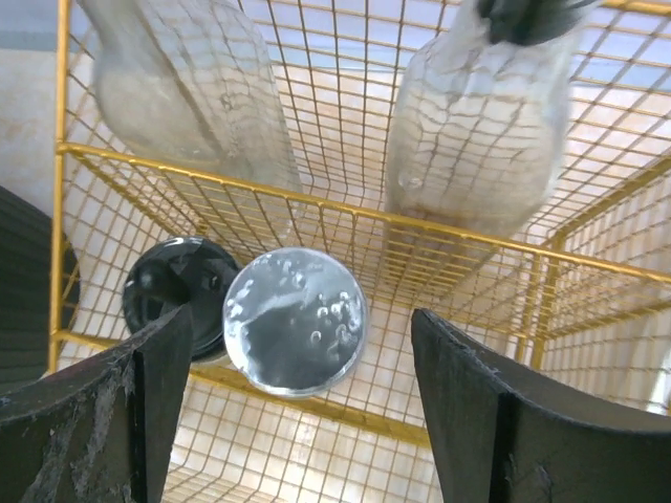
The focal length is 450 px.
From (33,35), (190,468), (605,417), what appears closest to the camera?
(605,417)

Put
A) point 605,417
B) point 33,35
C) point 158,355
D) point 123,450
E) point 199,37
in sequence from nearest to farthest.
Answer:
point 605,417, point 123,450, point 158,355, point 199,37, point 33,35

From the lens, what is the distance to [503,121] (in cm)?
12.4

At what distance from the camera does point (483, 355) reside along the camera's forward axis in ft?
0.340

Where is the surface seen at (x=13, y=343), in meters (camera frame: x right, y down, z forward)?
(-0.224, 0.064, 0.301)

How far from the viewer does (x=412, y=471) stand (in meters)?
0.325

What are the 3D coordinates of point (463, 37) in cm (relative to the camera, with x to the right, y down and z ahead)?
(3.1, -5.2, 11.1)

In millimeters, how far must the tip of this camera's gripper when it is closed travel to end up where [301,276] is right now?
30

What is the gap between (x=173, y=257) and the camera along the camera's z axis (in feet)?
0.708

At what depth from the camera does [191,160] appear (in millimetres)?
174

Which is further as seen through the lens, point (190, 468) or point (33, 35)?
point (33, 35)

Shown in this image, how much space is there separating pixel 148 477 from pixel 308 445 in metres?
0.248

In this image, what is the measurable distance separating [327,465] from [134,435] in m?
0.263

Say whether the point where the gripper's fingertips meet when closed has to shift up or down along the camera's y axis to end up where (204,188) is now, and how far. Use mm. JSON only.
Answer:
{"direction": "up", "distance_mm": 47}

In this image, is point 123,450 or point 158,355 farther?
point 158,355

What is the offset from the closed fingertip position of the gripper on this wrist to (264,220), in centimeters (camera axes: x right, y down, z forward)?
(-2.2, -3.6, 6.2)

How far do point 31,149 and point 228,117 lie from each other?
35.2 cm

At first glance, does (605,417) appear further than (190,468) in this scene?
No

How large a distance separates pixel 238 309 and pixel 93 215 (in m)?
0.285

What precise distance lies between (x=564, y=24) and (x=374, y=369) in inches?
11.14

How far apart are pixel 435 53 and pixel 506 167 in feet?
0.130

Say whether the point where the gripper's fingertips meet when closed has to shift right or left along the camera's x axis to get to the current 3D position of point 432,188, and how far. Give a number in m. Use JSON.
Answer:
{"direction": "right", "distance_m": 0.043}

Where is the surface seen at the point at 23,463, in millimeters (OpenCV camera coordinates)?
(-42, 29, 59)

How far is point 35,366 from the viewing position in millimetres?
338

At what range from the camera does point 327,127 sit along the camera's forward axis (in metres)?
0.384

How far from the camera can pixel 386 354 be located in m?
0.344

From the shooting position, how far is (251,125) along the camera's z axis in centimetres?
17.7
